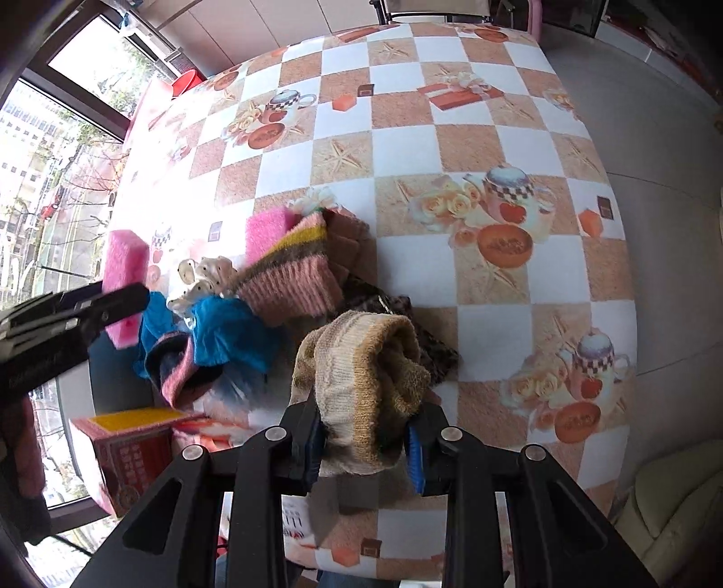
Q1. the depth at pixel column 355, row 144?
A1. About 0.254 metres.

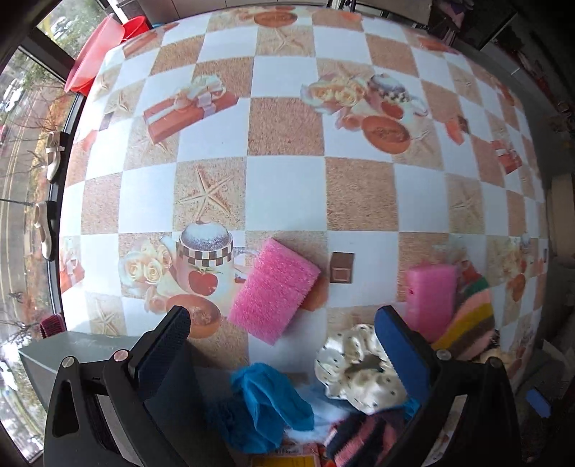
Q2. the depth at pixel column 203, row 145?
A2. About 0.173 metres.

